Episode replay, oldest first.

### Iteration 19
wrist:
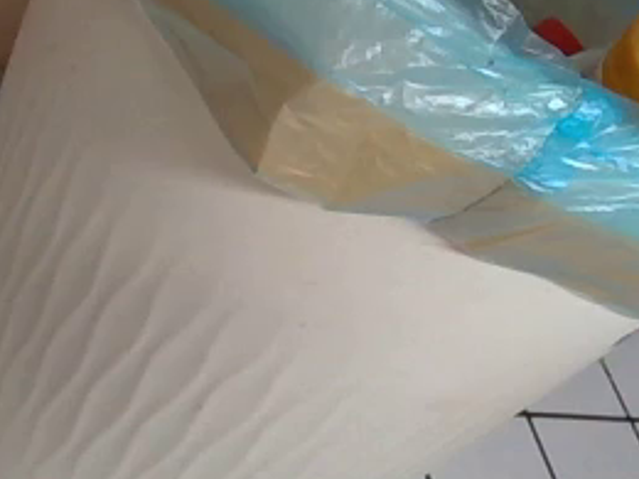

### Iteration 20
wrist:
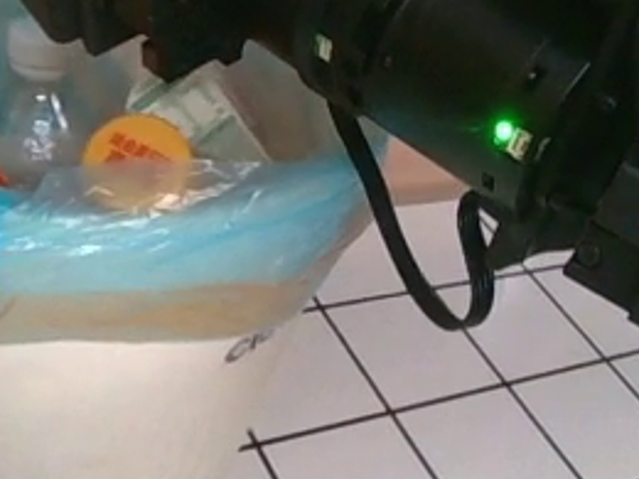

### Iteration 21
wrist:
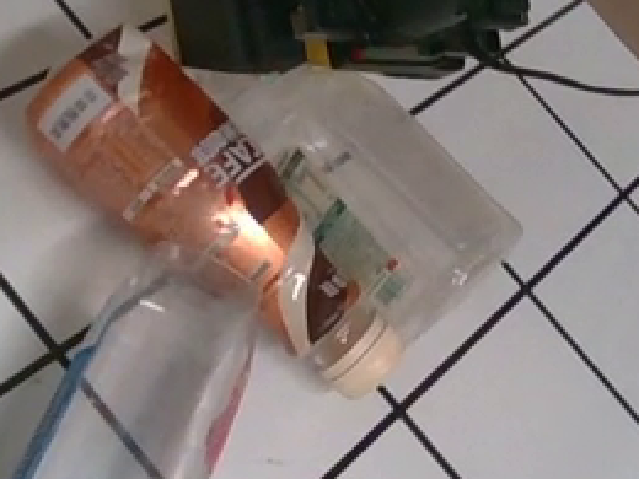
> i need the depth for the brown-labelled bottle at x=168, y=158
roughly 34.1cm
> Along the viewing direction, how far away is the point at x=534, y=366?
roughly 44.3cm
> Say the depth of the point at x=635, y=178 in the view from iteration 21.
roughly 53.3cm
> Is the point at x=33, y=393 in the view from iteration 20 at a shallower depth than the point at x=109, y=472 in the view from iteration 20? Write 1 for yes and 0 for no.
1
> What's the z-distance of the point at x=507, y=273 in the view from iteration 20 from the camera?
roughly 79.5cm
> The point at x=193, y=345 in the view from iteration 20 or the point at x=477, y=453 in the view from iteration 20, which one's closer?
the point at x=193, y=345 in the view from iteration 20
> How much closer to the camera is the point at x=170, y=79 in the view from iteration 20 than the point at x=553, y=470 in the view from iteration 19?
32.3cm
